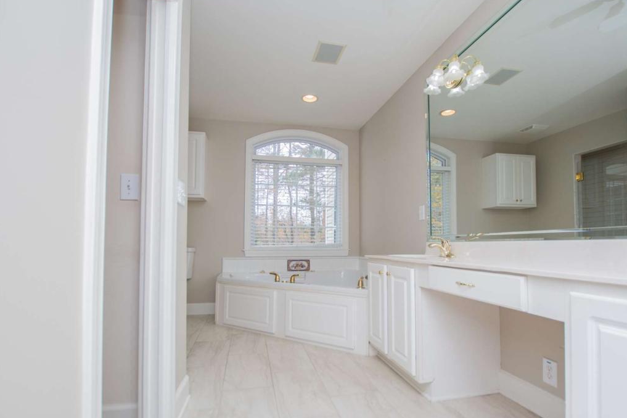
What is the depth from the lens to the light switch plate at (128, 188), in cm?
145.1
